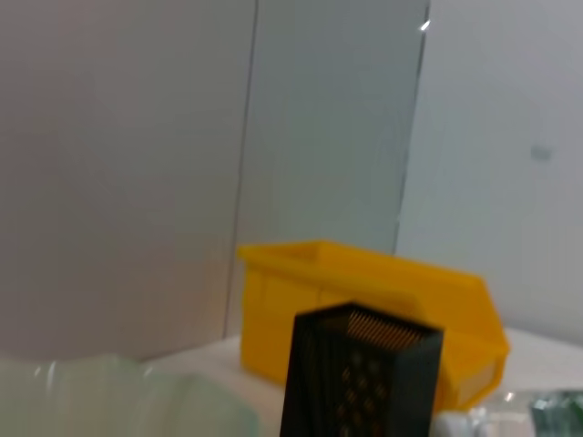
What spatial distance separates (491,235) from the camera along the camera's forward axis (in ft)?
2.80

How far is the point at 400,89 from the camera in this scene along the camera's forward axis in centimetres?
85.5

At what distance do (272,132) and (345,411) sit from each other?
0.36 metres

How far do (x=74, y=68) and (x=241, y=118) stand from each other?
0.18 meters

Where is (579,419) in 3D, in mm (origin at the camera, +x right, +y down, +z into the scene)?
(203, 137, 385)

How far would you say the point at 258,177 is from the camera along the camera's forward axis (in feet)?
1.98

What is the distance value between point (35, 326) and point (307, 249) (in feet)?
0.93

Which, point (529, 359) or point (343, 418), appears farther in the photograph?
point (529, 359)

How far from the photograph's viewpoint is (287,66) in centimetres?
61.3

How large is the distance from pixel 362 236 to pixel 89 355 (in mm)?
458

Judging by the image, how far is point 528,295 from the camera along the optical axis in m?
0.83

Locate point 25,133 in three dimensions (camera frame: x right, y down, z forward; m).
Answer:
(-0.189, -0.064, 0.407)

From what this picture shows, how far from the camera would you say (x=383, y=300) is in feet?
1.42

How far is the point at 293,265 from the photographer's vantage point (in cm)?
48.4

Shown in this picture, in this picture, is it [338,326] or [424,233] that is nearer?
[338,326]

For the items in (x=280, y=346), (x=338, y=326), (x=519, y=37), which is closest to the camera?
(x=338, y=326)

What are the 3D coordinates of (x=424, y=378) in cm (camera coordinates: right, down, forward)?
(8.5, 9.7, 34.4)

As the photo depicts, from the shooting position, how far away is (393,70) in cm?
82.5

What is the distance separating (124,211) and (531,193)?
605 millimetres

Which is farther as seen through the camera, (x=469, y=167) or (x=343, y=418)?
(x=469, y=167)

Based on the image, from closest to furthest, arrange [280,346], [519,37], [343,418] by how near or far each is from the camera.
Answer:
[343,418] < [280,346] < [519,37]

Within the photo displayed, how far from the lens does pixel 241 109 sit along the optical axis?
1.854 ft

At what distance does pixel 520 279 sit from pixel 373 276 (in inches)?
14.20
